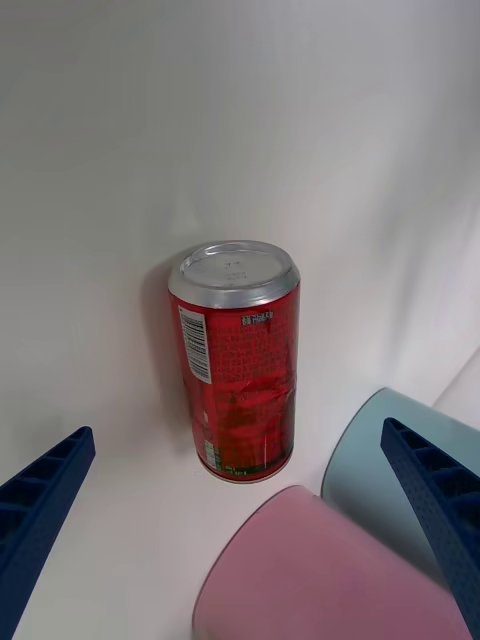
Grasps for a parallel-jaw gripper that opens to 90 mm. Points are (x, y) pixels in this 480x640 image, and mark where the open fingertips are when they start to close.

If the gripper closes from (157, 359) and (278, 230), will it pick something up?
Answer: Yes

